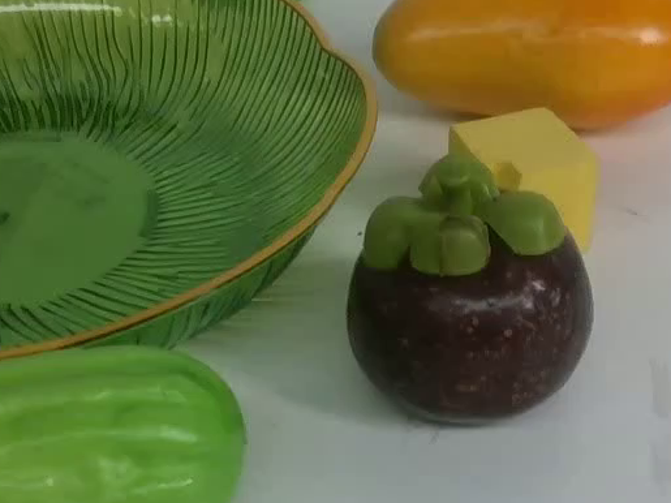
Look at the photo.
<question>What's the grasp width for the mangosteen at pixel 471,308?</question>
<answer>6.0 centimetres</answer>
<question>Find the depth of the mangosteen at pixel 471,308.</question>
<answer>27.8 centimetres</answer>
